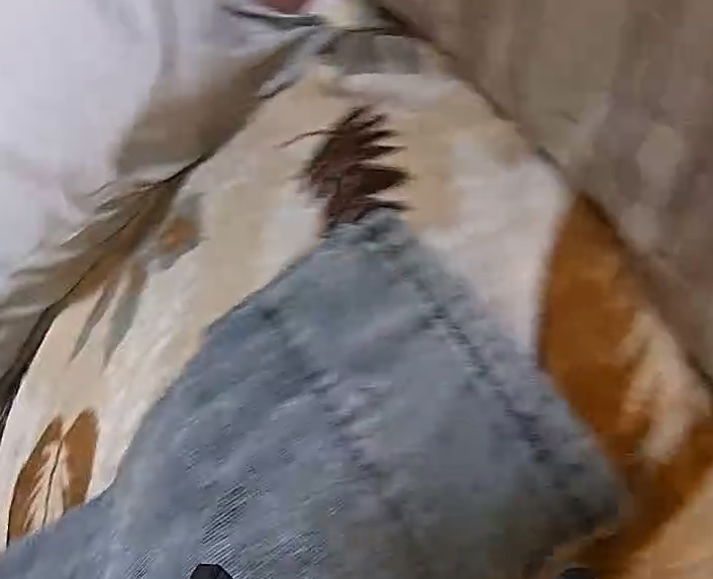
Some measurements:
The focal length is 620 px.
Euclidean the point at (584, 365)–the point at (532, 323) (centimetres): 2.8
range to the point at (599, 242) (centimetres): 22.8
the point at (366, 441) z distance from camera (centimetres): 22.2
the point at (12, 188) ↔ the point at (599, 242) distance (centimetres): 41.6
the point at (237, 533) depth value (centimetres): 22.7
